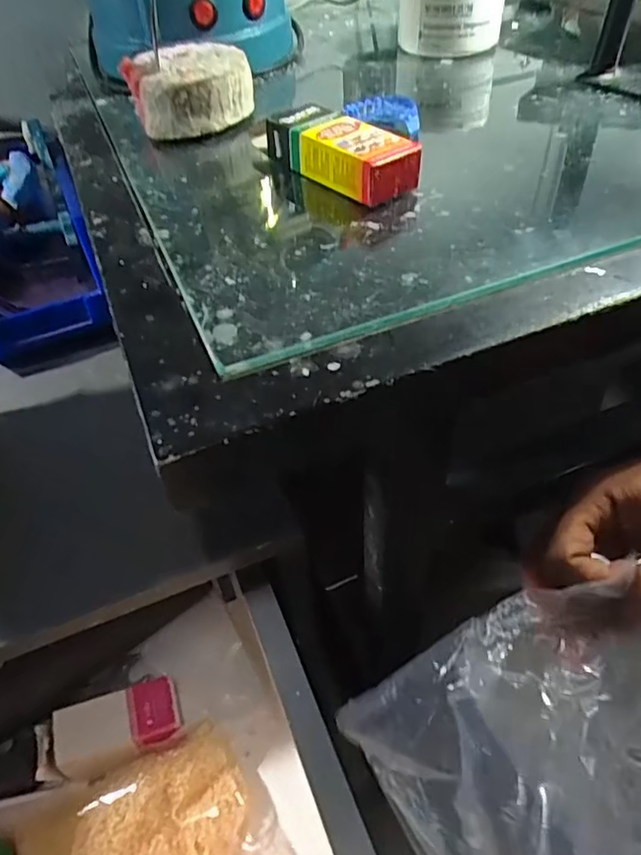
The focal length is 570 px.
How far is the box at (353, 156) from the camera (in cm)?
34.5
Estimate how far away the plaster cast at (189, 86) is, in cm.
41.9
